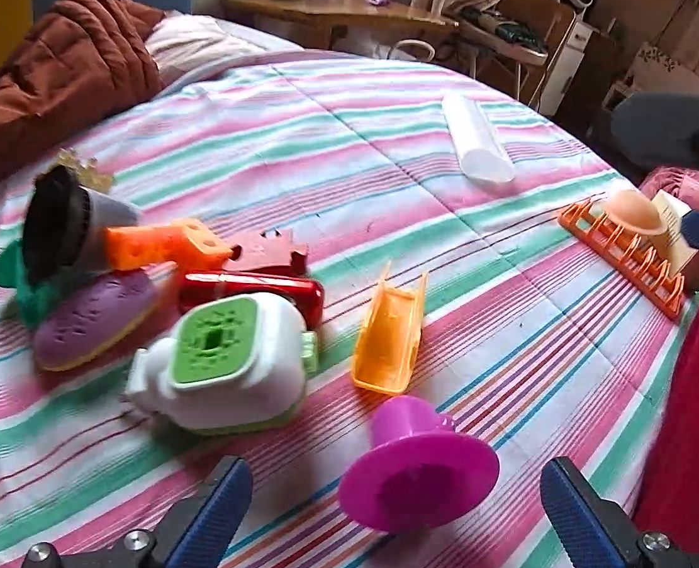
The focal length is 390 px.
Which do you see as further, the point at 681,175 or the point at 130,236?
the point at 681,175

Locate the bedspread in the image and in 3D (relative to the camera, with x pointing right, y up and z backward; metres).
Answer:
(337, 118), at (-0.016, 0.168, -0.367)

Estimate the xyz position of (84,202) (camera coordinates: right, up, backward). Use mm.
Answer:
(-132, 46, -158)

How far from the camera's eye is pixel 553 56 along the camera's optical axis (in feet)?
4.999

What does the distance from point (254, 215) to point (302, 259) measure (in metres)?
0.064

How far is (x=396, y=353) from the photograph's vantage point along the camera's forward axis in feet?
0.603

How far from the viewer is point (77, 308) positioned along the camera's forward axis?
0.156 m

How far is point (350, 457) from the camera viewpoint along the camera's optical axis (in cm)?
15.1

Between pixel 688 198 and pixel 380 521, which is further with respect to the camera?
pixel 688 198

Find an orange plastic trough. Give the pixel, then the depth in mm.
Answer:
(387, 338), 189 mm

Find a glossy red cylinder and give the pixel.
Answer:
(255, 288)

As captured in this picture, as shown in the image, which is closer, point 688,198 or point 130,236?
point 130,236

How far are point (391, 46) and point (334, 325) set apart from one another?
40.10 inches

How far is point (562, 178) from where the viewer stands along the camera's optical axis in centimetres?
36.9

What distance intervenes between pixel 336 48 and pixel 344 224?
35.65 inches

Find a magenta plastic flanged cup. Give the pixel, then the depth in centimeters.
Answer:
(417, 477), 11.5 centimeters

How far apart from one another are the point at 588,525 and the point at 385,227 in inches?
8.58

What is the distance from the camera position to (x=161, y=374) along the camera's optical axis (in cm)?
13.0

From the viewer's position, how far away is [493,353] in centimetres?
19.6

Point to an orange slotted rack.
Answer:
(626,256)

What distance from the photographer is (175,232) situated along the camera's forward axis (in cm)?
19.7

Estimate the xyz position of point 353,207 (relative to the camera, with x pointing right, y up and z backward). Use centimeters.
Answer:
(0.2, 5.4, -27.0)
